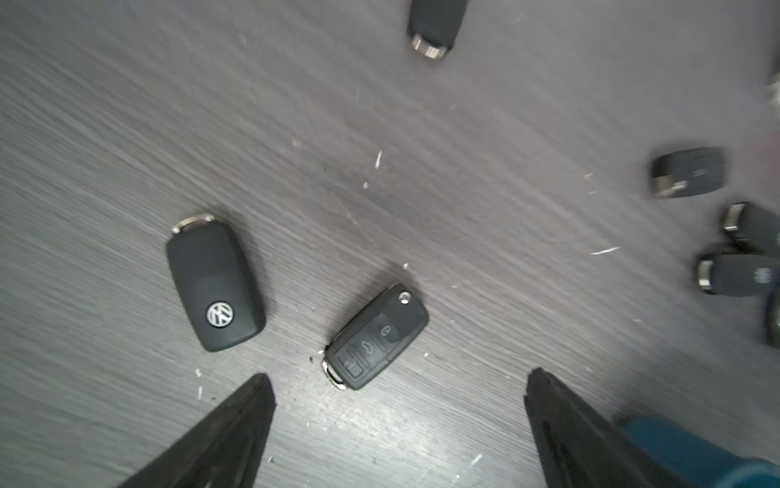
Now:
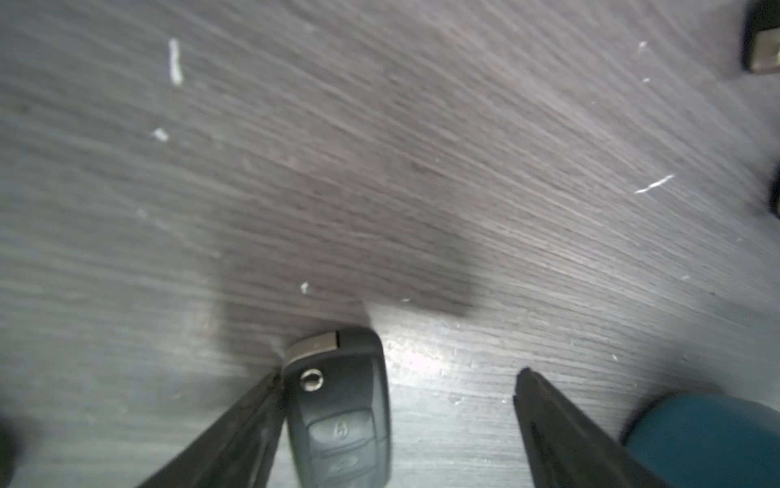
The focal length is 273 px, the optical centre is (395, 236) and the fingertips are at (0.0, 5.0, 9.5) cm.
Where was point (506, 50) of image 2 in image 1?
[514, 170]
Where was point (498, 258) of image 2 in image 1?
[508, 274]
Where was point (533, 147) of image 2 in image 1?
[528, 217]
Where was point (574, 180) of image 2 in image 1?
[551, 238]
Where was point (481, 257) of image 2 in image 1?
[497, 271]
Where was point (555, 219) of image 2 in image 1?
[541, 259]
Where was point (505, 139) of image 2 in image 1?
[512, 210]
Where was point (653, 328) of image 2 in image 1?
[616, 354]
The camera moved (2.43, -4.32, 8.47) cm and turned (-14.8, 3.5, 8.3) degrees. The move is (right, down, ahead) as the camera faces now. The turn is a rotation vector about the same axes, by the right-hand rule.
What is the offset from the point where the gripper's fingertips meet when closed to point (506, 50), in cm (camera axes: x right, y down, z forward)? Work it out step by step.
In image 1: (514, 170)
Lens distortion: small, but non-square pixels can throw off triangulation
Estimated depth: about 9.0 cm
Right of the camera: about 3.7 cm
Down from the camera: about -5.8 cm
From the fingertips = (right, down, depth) - fingertips = (3.7, -5.8, 9.0) - (0.0, 5.0, 9.5) = (3.7, -10.8, -0.5) cm
Would the fingertips close on that exact spot? no
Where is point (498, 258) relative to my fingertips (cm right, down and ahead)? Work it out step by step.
In image 1: (508, 274)
Lens distortion: small
Corrected for the turn = (508, 274) rotated by (14.8, -3.5, -8.3) degrees = (489, 188)
Disparity in y = 188 - 258 = -70 px
Pixels from centre = 188 - 236 = -48 px
Depth = (focal length * move down - pixels from centre * move ahead) / disparity = (273 * (-4.32) - (-48) * 8.47) / (-70) = (-1179.36 - (-406.56)) / (-70) = -772.8 / (-70) = 11.0 cm
Right of the camera = (x - centre x) * depth / focal length = (498 - 395) * 11.0 / 273 = 4.2 cm
Down from the camera = (y - centre y) * depth / focal length = (258 - 236) * 11.0 / 273 = 0.9 cm
From the fingertips = (right, down, depth) - fingertips = (4.2, 0.9, 11.0) - (0.0, 5.0, 9.5) = (4.2, -4.1, 1.5) cm
Would the fingertips close on that exact spot? no
